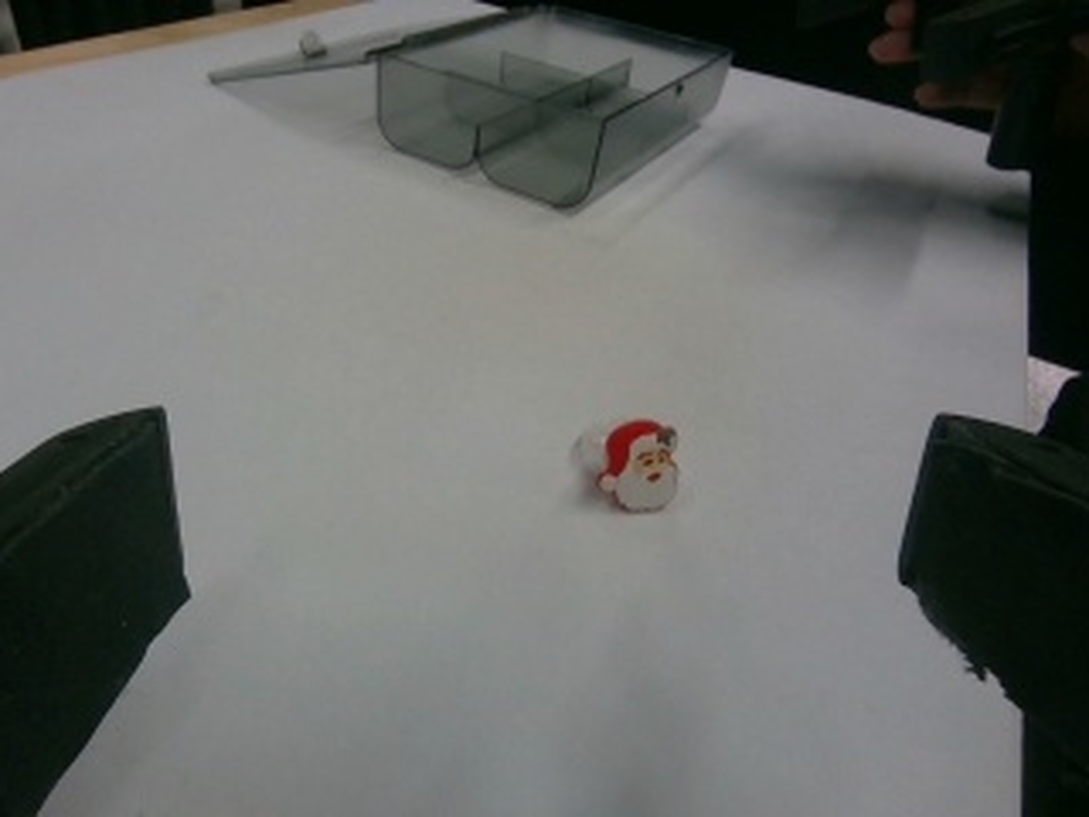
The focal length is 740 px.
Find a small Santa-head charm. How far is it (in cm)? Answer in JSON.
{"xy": [627, 451], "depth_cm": 19.4}
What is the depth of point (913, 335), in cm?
29.3
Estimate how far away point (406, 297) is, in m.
0.275
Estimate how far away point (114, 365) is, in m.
0.228
